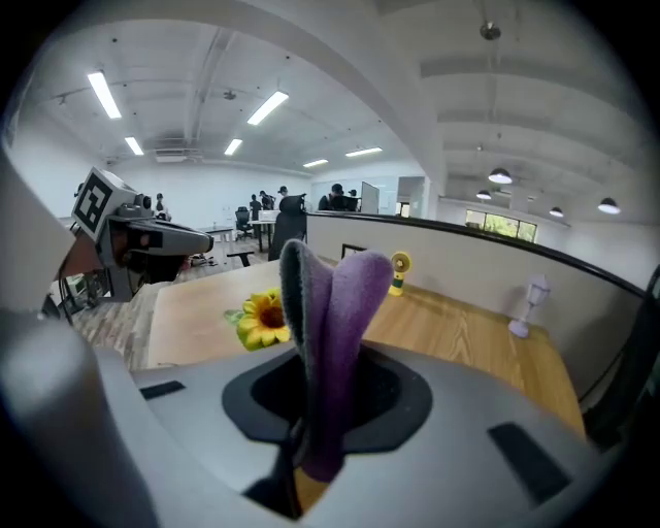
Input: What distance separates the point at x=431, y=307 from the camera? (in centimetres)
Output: 44 cm, roughly.
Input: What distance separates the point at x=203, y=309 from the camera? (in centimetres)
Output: 37 cm, roughly.
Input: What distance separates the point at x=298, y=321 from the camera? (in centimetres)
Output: 7 cm, roughly.
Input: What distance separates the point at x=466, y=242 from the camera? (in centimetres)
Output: 43 cm, roughly.
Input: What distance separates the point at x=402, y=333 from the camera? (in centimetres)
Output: 34 cm, roughly.
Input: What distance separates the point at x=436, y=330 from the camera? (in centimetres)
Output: 34 cm, roughly.
